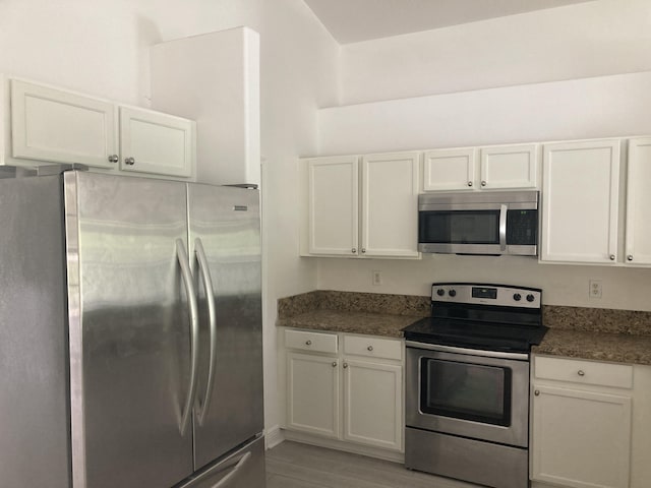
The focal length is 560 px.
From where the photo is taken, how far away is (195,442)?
204 centimetres

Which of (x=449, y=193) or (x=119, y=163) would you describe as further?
(x=449, y=193)

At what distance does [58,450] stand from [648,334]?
3240 mm

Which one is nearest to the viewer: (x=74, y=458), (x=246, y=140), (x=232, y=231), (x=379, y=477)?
(x=74, y=458)

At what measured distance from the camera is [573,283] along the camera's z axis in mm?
3617

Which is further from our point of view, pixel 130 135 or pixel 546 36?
pixel 546 36

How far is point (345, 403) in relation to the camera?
3750 millimetres

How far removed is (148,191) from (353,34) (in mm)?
3080

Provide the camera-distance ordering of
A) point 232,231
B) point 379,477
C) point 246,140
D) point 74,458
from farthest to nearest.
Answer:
1. point 379,477
2. point 246,140
3. point 232,231
4. point 74,458

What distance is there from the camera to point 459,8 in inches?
153

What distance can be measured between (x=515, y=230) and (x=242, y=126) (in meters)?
1.76

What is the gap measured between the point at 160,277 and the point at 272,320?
2094mm

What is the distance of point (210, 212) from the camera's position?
2.07 metres

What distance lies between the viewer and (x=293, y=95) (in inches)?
160

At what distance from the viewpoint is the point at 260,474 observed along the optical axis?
7.95 ft

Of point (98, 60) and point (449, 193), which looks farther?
point (449, 193)

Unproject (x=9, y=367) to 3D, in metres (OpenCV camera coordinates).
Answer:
(-0.99, 0.39, 1.77)

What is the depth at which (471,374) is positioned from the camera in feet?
11.0

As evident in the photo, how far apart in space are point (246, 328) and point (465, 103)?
7.99ft

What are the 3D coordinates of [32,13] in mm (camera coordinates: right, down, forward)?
(-1179, -925, 2260)

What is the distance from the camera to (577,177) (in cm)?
324

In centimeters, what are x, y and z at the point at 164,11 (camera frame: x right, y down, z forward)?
(-84, -121, 293)

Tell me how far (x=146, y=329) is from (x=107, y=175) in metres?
0.51
